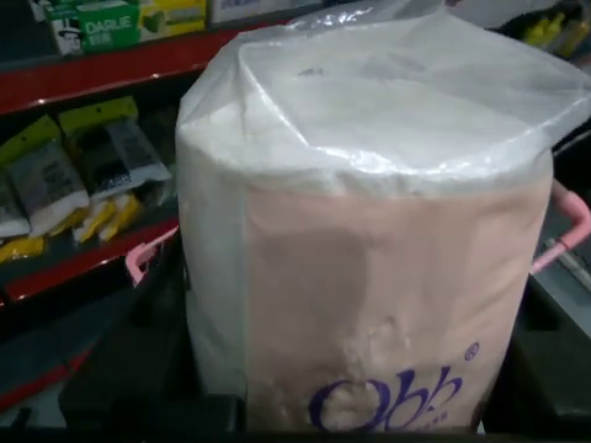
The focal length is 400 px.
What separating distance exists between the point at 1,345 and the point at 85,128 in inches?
25.48

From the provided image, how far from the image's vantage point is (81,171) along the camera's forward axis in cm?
80.1

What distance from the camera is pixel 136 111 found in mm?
884

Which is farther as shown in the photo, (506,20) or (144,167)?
(506,20)

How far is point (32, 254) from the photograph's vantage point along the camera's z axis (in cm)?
79.3

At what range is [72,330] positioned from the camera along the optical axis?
1107 millimetres

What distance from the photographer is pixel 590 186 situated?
1.775m

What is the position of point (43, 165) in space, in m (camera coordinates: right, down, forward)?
(-0.488, -0.108, 0.781)

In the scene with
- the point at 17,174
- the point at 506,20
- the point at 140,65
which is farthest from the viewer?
the point at 506,20

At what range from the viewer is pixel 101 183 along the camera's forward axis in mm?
784

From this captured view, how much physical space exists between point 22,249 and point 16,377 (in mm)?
460

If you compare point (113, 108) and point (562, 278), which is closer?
point (113, 108)

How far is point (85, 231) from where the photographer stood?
2.638 ft

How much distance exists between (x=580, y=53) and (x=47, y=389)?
6.959ft

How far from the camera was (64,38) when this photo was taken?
486 mm

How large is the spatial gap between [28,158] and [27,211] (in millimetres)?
108

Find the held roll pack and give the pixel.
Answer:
[377, 222]

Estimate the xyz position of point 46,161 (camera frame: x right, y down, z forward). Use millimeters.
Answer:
(-485, -115, 784)
